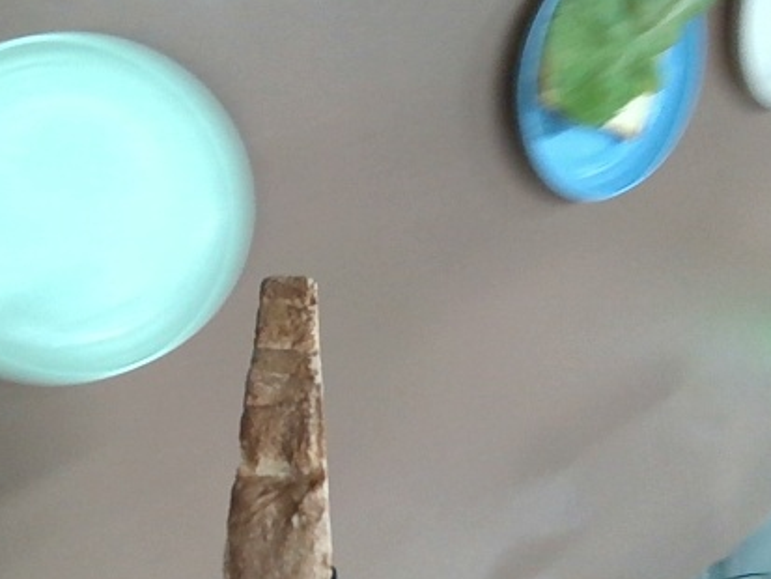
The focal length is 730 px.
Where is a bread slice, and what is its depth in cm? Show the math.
Pixel: (280, 497)
Opposite edges: (228, 525), (329, 525)
Size in the image = 329 - 228 = 101 px
Real size ≈ 1.9 cm
Depth = focal length * real size / size in the image = 730 * 1.9 / 101 = 13.7 cm
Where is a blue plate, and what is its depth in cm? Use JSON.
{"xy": [609, 141], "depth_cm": 62.4}
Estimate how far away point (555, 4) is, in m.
0.535
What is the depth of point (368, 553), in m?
0.653
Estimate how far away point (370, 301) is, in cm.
56.5
